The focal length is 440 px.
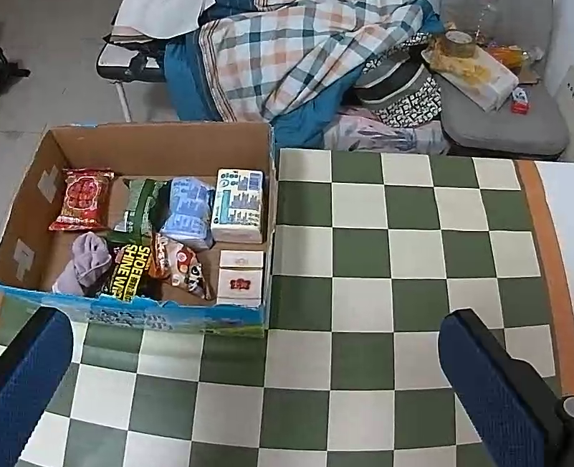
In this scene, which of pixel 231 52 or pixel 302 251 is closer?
pixel 302 251

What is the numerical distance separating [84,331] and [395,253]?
0.439 m

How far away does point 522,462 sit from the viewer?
7.4 cm

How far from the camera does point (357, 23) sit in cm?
109.6

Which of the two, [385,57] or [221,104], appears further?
[221,104]

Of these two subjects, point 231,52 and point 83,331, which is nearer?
point 83,331

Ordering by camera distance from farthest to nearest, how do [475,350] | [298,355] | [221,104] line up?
[221,104] > [298,355] > [475,350]

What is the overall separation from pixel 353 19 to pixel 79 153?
0.836 meters

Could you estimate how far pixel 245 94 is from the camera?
1.153 meters

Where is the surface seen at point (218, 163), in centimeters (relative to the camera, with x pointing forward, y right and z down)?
(63.7, -10.0, -10.2)

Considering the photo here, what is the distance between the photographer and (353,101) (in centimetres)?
123.8

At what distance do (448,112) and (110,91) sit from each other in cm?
142.2

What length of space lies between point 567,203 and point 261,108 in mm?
806

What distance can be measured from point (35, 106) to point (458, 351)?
2126 mm

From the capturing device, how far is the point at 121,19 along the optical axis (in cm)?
124.4

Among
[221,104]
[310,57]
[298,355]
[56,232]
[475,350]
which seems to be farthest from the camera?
[221,104]

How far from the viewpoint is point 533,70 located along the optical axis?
1.210 m

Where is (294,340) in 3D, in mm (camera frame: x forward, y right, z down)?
(551, 11, 135)

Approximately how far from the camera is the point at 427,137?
47.70 inches

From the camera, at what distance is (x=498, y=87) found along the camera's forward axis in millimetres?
1082

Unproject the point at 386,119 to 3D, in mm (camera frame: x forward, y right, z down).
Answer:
(1215, 288, -319)

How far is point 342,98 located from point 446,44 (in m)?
0.352

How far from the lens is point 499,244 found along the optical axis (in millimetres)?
614
